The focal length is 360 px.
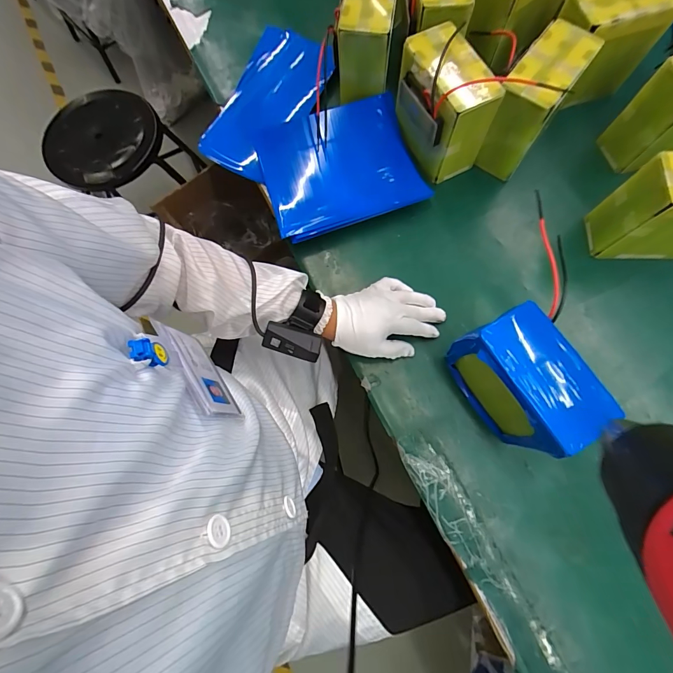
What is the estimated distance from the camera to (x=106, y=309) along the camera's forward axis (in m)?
0.242

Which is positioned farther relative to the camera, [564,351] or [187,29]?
[187,29]

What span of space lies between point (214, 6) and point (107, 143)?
521 mm

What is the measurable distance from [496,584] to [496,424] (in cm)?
18.5

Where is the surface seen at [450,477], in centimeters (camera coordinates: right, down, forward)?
(14.8, 17.8, 47.2)

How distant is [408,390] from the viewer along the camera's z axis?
1.655ft

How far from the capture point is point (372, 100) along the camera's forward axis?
0.550 metres

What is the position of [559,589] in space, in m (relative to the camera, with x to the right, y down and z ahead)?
(0.265, 0.296, 0.441)

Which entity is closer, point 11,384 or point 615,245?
point 11,384

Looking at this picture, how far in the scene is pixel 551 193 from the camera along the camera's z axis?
22.11 inches

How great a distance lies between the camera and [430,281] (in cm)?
53.8

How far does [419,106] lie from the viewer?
477 millimetres

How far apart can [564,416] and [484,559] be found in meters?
0.224

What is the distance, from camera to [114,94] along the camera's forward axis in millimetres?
931

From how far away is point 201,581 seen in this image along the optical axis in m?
0.227

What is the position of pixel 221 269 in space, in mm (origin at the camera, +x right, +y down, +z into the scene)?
(-130, -80, 412)

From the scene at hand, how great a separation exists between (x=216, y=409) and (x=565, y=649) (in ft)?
1.552

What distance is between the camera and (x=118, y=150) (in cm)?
100.1

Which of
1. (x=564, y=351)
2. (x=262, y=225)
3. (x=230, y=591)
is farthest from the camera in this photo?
(x=262, y=225)

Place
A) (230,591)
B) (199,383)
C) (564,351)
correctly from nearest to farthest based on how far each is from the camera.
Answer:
(230,591) → (199,383) → (564,351)

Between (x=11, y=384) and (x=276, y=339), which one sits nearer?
(x=11, y=384)

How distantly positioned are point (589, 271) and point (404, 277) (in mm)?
277

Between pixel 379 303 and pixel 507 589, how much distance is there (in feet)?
1.231
